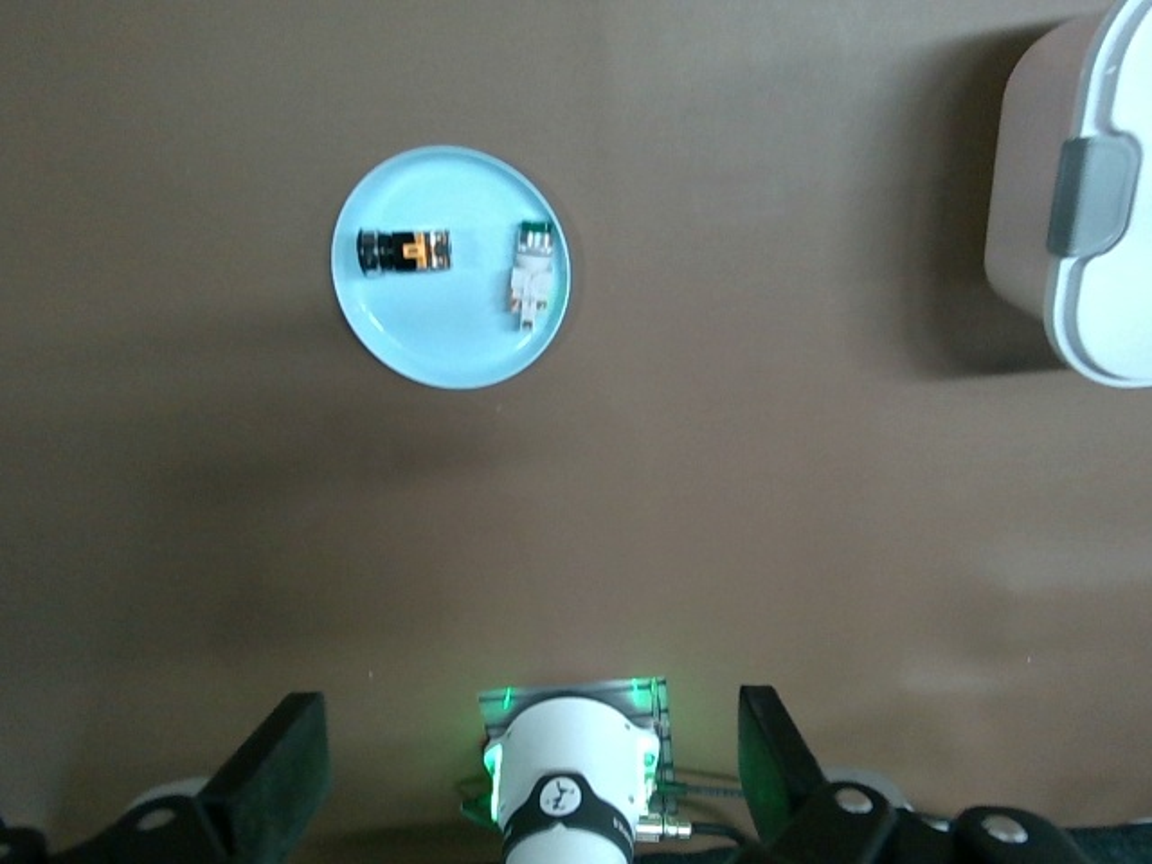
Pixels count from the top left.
- Would a gripper entering from the left border of the photo reach the component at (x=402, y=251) sooner than one entering from the right border?
Options: yes | no
- yes
- In a horizontally flipped print of this photo, which half, left or right, should you tell a friend to check for the component?
Options: right | left
- right
